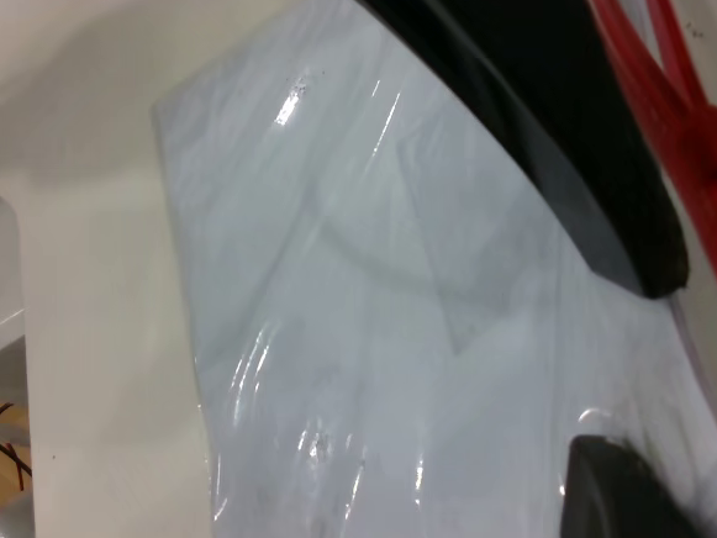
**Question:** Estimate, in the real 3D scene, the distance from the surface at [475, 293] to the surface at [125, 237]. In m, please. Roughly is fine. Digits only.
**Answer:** 0.18

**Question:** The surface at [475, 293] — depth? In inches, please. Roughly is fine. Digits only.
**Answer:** 10

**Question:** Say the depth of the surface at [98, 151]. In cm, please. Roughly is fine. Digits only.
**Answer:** 38

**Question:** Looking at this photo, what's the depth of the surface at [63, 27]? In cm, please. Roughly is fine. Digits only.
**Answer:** 44

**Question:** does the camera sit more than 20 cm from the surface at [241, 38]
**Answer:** yep

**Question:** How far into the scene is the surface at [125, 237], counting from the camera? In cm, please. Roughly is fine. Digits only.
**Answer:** 35

